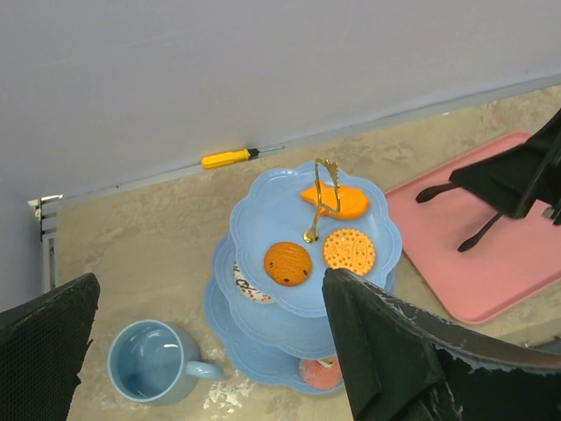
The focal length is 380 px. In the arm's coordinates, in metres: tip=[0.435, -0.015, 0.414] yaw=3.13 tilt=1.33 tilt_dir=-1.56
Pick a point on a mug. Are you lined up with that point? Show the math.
Mug: at (154, 366)
Going straight down, the gripper lands at: (253, 375)
Error right in the picture ≈ -0.130 m
Error up in the picture ≈ 0.012 m
Picture right, in the arm's axes = (cos(yaw), sin(yaw)) = (cos(3.13), sin(3.13)) = (-1.000, 0.012)
Picture up, in the arm's axes = (-sin(yaw), cos(yaw)) = (-0.012, -1.000)
Move = error right * picture right + error up * picture up = -0.130 * (-1.000, 0.012) + 0.012 * (-0.012, -1.000) = (0.130, -0.014) m
New position = tip + move = (0.435, -0.015) + (0.130, -0.014) = (0.565, -0.029) m
Distance to move = sqrt(0.130^2 + (-0.014)^2) = 0.131 m
Lined up (within 0.02 m)? 0.131 >= 0.02, so no
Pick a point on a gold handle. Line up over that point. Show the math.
Gold handle: at (314, 230)
Going straight down, the gripper lands at: (253, 375)
Error right in the picture ≈ 0.066 m
Error up in the picture ≈ 0.106 m
Picture right, in the arm's axes = (cos(yaw), sin(yaw)) = (cos(3.13), sin(3.13)) = (-1.000, 0.012)
Picture up, in the arm's axes = (-sin(yaw), cos(yaw)) = (-0.012, -1.000)
Move = error right * picture right + error up * picture up = 0.066 * (-1.000, 0.012) + 0.106 * (-0.012, -1.000) = (-0.067, -0.105) m
New position = tip + move = (0.435, -0.015) + (-0.067, -0.105) = (0.368, -0.120) m
Distance to move = sqrt((-0.067)^2 + (-0.105)^2) = 0.125 m
Lined up before moving (within 0.02 m)? 0.125 >= 0.02, so no
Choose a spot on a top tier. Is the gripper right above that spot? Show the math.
Top tier: at (273, 215)
Going straight down, the gripper lands at: (253, 375)
Error right in the picture ≈ 0.029 m
Error up in the picture ≈ 0.125 m
Picture right, in the arm's axes = (cos(yaw), sin(yaw)) = (cos(3.13), sin(3.13)) = (-1.000, 0.012)
Picture up, in the arm's axes = (-sin(yaw), cos(yaw)) = (-0.012, -1.000)
Move = error right * picture right + error up * picture up = 0.029 * (-1.000, 0.012) + 0.125 * (-0.012, -1.000) = (-0.031, -0.125) m
New position = tip + move = (0.435, -0.015) + (-0.031, -0.125) = (0.404, -0.140) m
Distance to move = sqrt((-0.031)^2 + (-0.125)^2) = 0.129 m
Lined up (within 0.02 m)? 0.129 >= 0.02, so no
